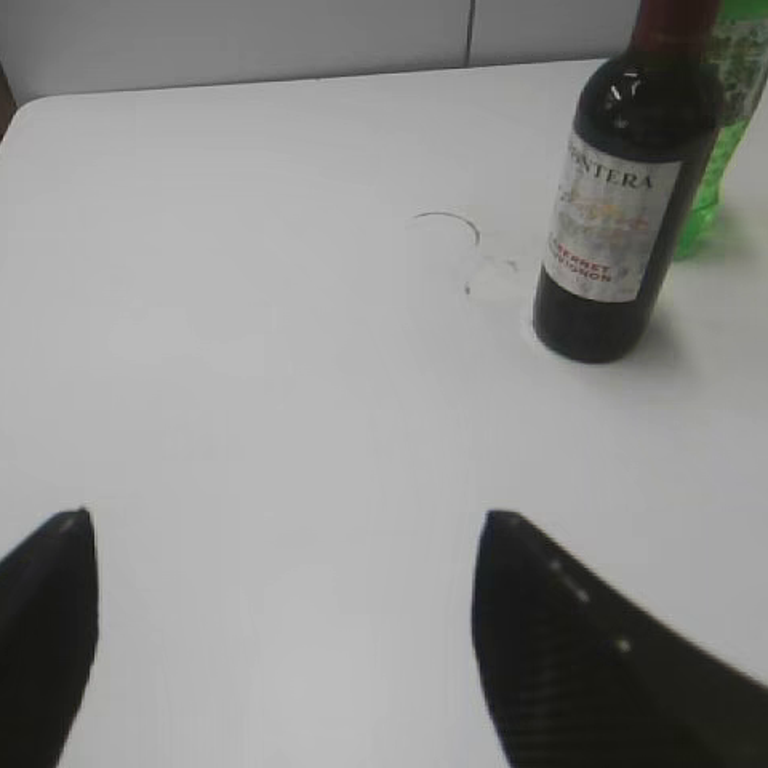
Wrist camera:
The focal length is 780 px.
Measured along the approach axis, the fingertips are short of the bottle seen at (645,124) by 24.2 cm.
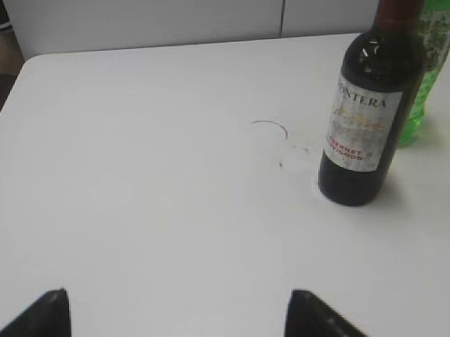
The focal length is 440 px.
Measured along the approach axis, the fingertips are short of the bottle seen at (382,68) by 24.2 cm.
